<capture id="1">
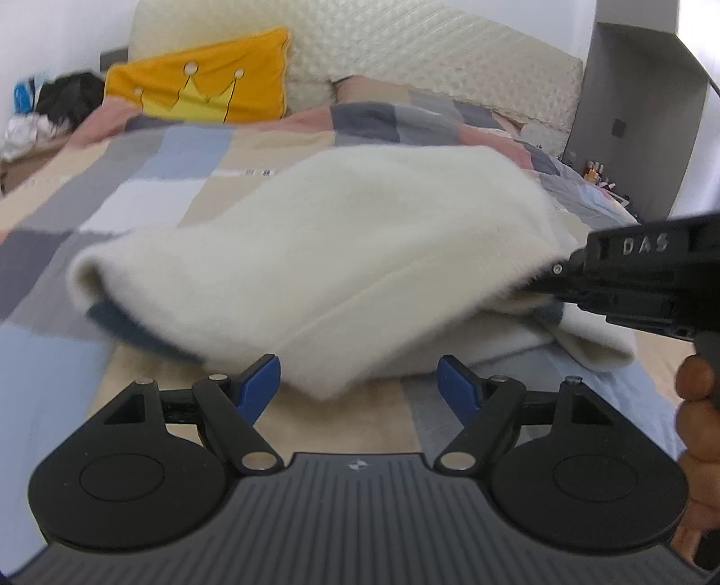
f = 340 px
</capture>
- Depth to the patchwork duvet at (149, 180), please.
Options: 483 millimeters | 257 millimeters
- 483 millimeters
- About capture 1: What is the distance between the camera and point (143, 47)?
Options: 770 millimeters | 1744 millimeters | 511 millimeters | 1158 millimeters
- 770 millimeters
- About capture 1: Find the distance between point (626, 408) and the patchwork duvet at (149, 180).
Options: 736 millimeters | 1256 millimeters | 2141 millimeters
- 736 millimeters
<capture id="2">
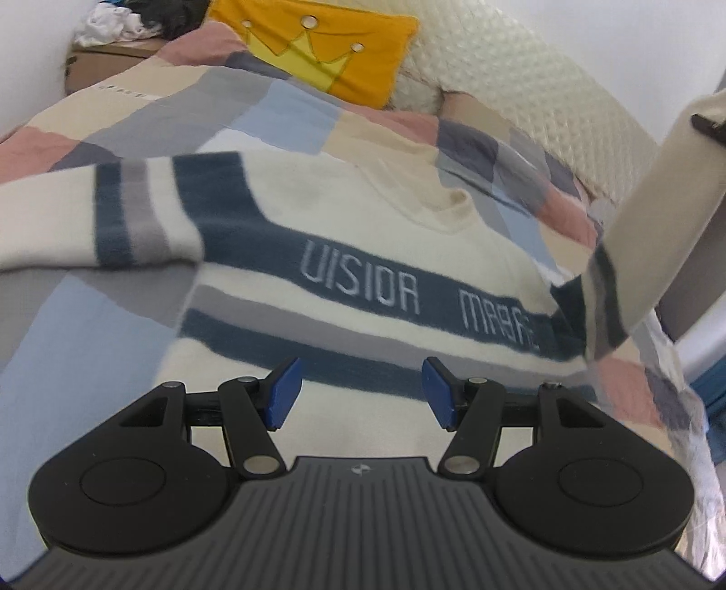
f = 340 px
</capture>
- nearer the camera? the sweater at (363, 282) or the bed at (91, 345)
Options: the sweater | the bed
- the bed
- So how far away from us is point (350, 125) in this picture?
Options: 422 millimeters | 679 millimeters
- 679 millimeters
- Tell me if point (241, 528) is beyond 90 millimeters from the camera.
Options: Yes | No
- No
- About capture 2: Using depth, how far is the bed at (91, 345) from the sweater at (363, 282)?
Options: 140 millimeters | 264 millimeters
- 264 millimeters
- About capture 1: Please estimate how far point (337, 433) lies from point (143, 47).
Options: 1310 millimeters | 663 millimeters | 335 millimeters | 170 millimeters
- 1310 millimeters
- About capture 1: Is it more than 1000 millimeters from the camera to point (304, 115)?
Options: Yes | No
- No
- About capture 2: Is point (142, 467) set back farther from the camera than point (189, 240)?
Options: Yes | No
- No
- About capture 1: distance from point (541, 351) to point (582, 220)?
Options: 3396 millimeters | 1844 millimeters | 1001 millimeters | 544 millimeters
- 544 millimeters
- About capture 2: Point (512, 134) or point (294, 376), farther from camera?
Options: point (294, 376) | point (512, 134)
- point (512, 134)
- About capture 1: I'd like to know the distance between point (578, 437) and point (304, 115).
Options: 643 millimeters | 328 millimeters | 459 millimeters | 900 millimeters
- 900 millimeters
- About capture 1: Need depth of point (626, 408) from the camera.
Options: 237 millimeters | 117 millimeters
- 237 millimeters
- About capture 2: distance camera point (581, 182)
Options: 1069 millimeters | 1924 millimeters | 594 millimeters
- 1069 millimeters
